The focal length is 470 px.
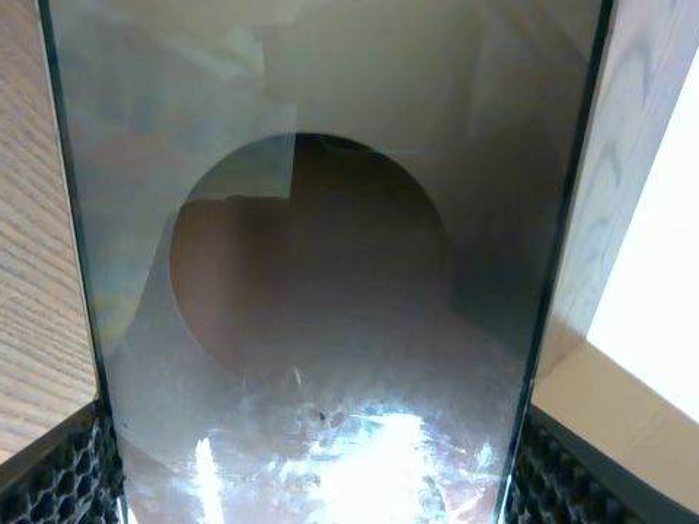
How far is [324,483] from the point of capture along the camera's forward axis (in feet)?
0.318

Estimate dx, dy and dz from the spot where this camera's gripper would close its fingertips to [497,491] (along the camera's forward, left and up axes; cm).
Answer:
(0.1, -3.6, -1.2)

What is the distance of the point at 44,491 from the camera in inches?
2.41

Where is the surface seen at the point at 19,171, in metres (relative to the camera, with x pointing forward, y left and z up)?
(0.132, 0.096, 0.026)

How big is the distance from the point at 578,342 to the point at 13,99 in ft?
3.417

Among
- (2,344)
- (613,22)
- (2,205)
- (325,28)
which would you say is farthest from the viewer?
(613,22)

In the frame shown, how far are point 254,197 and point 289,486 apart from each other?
0.060 m

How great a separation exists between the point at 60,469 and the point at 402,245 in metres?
0.063

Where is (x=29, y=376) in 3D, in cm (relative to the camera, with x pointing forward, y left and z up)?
(17.8, 12.6, -4.5)

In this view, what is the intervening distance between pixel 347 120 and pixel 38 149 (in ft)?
0.352

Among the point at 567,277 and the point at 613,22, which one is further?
the point at 567,277

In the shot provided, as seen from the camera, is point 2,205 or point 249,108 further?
point 2,205

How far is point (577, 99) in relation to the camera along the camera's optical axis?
0.075m

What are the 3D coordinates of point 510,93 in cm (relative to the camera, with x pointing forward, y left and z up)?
(7.4, -2.5, 2.6)

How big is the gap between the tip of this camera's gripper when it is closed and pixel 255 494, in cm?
1.9

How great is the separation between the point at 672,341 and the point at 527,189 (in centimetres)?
84.2

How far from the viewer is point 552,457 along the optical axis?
2.85 inches

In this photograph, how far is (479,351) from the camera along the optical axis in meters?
0.089

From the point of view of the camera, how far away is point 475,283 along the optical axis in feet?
0.281

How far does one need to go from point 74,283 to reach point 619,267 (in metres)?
0.760

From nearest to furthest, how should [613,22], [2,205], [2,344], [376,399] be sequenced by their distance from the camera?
[376,399] < [2,205] < [2,344] < [613,22]

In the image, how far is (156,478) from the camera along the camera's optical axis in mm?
92

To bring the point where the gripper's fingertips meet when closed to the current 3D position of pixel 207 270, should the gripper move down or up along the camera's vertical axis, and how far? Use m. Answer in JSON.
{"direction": "up", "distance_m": 0.032}

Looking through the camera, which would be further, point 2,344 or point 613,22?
point 613,22

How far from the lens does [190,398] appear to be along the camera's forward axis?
0.088 meters

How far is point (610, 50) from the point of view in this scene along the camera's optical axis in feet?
1.021

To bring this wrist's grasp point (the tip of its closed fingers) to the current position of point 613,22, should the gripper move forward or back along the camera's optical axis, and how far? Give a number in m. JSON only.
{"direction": "forward", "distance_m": 0.199}
